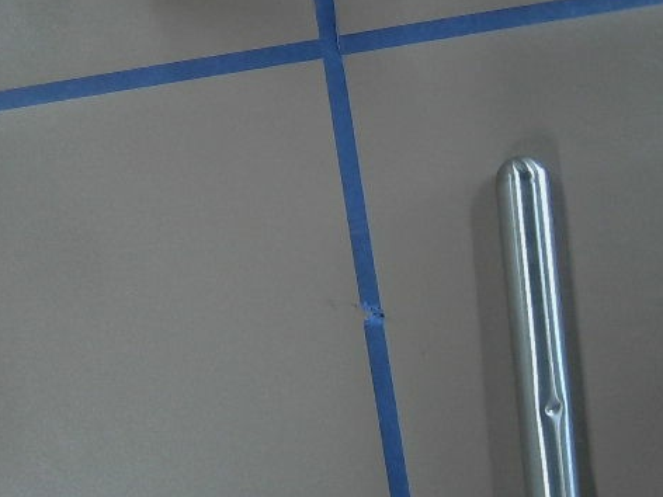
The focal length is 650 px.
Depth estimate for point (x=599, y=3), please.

Approximately 12.6 inches.

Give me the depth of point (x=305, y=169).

Roughly 12.9 inches from the viewpoint.

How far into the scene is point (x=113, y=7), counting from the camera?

Somewhere near 12.9 inches.

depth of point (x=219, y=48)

Around 12.9 inches.

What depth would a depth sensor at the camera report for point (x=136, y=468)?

I'd say 13.3 inches.

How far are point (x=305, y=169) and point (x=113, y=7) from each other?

Straight line: 5.0 inches.

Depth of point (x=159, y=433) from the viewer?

It's roughly 13.3 inches from the lens.

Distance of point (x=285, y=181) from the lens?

The depth is 13.0 inches.

